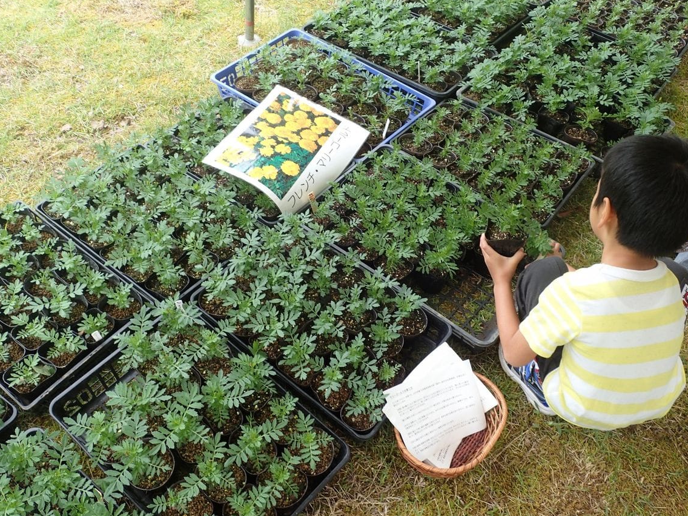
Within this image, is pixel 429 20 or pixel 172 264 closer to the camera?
pixel 172 264

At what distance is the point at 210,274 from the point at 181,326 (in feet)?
0.83

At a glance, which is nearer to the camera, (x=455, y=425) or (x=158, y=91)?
(x=455, y=425)

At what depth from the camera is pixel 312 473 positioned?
6.05ft

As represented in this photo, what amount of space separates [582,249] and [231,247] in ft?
6.50

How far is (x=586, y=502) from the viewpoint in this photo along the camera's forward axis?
208 cm

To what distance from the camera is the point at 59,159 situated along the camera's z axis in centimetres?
306

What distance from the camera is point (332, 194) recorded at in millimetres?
2465

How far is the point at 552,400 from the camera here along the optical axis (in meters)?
1.86

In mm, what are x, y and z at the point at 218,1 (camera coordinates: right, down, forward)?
(-1055, -2155, 4248)

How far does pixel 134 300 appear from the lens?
7.29 feet

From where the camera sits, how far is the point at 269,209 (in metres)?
2.53

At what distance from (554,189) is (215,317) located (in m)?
1.84

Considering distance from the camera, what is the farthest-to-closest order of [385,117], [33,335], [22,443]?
[385,117]
[33,335]
[22,443]

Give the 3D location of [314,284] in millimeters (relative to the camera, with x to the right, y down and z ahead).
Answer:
(-129, 114, 2169)

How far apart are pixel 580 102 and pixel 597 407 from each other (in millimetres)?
2249

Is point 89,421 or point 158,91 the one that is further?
point 158,91

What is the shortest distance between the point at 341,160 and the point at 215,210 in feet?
2.35

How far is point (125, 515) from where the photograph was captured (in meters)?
1.56

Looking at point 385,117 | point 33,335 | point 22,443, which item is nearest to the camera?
point 22,443

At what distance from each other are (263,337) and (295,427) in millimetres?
365

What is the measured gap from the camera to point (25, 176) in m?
2.95

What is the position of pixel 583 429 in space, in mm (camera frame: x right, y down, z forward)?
(1085, 775, 2257)
